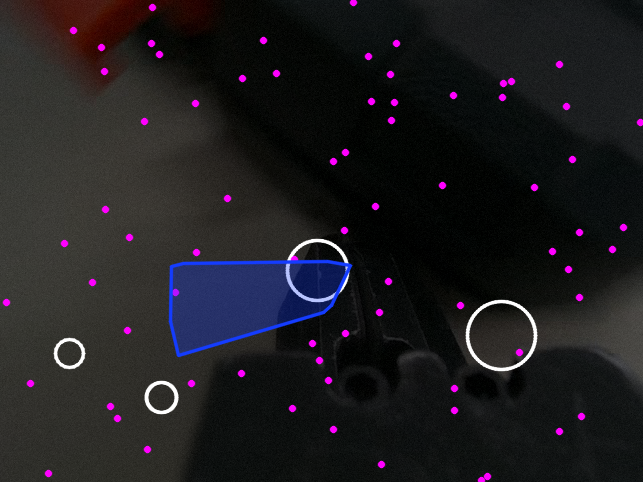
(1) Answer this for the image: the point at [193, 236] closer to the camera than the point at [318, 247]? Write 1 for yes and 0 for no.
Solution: 0
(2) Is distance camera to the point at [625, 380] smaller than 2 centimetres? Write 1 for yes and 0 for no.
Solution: 0
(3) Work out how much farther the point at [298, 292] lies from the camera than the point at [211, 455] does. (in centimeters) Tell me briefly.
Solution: Roughly 2.6 centimetres.
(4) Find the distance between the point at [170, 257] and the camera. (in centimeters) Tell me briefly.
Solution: 10.5 centimetres from the camera.
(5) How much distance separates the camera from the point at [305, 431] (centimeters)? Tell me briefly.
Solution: It's roughly 4.7 centimetres from the lens.
